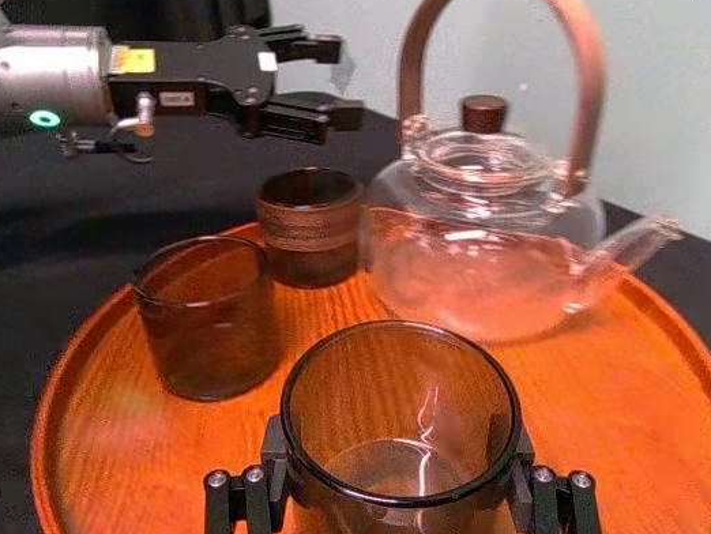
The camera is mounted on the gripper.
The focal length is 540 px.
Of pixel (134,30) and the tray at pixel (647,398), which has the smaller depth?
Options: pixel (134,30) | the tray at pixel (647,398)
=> the tray at pixel (647,398)
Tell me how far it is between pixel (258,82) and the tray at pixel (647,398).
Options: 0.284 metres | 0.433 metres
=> 0.284 metres
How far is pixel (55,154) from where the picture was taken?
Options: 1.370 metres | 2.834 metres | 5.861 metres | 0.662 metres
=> 0.662 metres
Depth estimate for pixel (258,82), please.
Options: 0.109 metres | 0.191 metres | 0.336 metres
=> 0.336 metres
